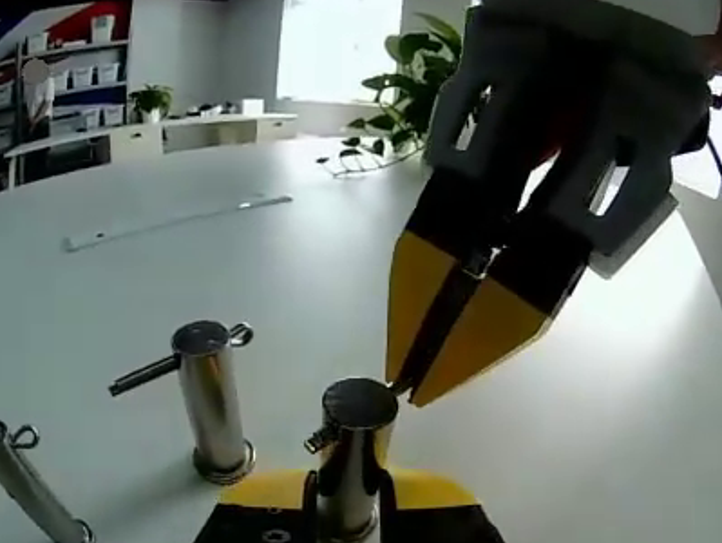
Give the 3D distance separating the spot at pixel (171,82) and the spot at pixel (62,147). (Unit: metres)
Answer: I get 2.08 metres.
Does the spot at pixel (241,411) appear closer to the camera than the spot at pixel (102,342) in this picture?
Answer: yes
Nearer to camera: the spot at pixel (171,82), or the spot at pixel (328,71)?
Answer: The nearer one is the spot at pixel (328,71).
